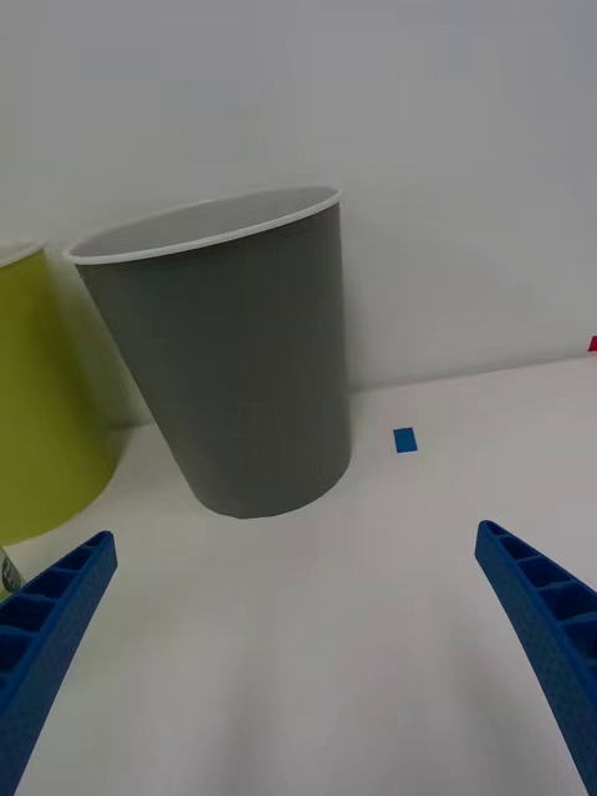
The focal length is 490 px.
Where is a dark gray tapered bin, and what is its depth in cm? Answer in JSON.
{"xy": [239, 338], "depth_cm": 31.5}
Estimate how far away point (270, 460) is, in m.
0.376
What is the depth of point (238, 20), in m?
0.380
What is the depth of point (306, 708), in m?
0.270
